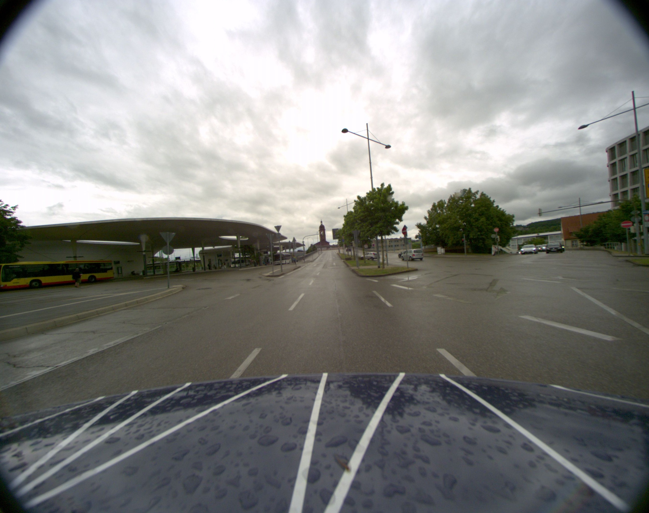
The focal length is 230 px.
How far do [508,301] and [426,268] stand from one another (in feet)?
42.2

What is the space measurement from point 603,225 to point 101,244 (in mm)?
91622

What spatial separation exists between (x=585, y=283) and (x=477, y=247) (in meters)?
40.0

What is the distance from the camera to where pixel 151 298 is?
9.97m

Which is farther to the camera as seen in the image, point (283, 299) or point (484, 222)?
point (484, 222)

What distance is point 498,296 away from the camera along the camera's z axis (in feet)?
25.0

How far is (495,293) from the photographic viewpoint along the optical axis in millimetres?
8312

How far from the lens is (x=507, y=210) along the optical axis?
170ft

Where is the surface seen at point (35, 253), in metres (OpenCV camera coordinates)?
(-47.36, -0.88, 37.15)

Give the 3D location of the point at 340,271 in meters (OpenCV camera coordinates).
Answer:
(1.44, 1.15, 21.90)

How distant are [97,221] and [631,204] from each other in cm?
5712

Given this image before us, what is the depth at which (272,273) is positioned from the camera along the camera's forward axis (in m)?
23.5

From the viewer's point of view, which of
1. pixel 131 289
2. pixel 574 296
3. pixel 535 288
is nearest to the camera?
pixel 574 296

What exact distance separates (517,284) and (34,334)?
1602 cm

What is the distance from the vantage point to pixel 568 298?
6905 mm

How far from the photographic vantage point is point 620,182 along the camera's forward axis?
51907mm

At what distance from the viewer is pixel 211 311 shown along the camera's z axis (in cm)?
774

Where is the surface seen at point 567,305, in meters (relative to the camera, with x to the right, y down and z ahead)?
(6.60, 1.26, 6.22)

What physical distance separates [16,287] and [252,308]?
33.7 m

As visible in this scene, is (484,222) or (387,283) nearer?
(387,283)

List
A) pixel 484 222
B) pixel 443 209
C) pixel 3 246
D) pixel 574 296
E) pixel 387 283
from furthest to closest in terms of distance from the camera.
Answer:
pixel 443 209
pixel 484 222
pixel 3 246
pixel 387 283
pixel 574 296

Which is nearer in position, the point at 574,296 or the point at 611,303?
the point at 611,303

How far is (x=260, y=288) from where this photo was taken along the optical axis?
42.3 feet
